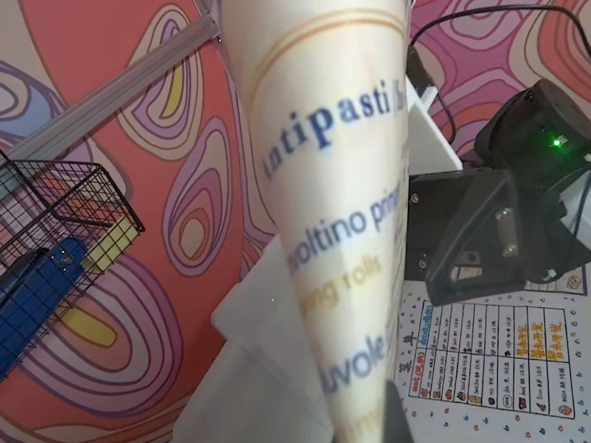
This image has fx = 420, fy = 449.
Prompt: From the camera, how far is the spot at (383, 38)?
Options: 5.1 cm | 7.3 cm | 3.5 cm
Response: 7.3 cm

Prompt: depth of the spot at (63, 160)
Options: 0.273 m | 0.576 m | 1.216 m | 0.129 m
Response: 0.576 m

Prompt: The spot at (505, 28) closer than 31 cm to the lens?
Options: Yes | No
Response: No

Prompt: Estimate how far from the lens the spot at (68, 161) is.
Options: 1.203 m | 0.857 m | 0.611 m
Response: 0.611 m

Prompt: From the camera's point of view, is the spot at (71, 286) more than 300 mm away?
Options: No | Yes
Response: Yes

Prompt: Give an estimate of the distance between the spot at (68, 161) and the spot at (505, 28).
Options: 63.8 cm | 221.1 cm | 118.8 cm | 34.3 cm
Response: 63.8 cm

